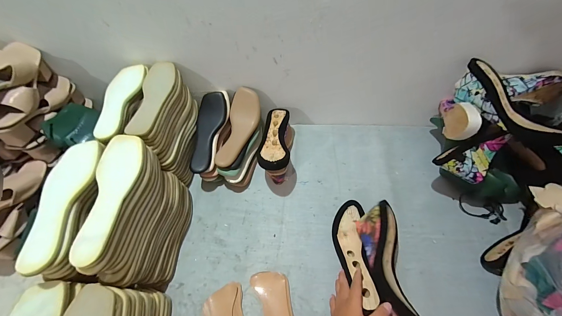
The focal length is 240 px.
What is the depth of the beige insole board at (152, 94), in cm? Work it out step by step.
Edges: (172, 63), (129, 134)
Physical span ≈ 19.9 cm
Span in pixels = sqrt((172 - 129)^2 + (134 - 63)^2) = 83 px
Distance from the camera = focal length * physical span / span in pixels = 240 * 19.9 / 83 = 57.5 cm
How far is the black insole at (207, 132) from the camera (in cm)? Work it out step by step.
Edges: (219, 91), (197, 173)
Physical span ≈ 23.4 cm
Span in pixels = sqrt((219 - 197)^2 + (173 - 91)^2) = 85 px
Distance from the camera = focal length * physical span / span in pixels = 240 * 23.4 / 85 = 66.1 cm
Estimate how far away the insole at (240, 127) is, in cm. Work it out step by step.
Edges: (250, 88), (226, 167)
Physical span ≈ 22.7 cm
Span in pixels = sqrt((250 - 226)^2 + (167 - 88)^2) = 83 px
Distance from the camera = focal length * physical span / span in pixels = 240 * 22.7 / 83 = 65.6 cm
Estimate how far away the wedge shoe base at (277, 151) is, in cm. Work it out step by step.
Edges: (287, 110), (268, 177)
Physical span ≈ 19.8 cm
Span in pixels = sqrt((287 - 268)^2 + (177 - 110)^2) = 70 px
Distance from the camera = focal length * physical span / span in pixels = 240 * 19.8 / 70 = 67.9 cm
